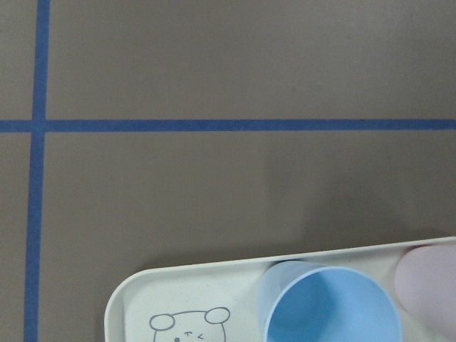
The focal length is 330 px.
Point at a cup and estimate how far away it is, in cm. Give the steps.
Position in the image: (425, 279)
Edge pixels: (425, 246), (425, 325)
Span in the image = 325 - 246 = 79 px
True span ≈ 5.6 cm
Distance = focal length × true span / span in the image = 330 × 5.6 / 79 = 23.4 cm
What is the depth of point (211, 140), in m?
0.269
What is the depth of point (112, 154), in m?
0.259
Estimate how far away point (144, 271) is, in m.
0.240
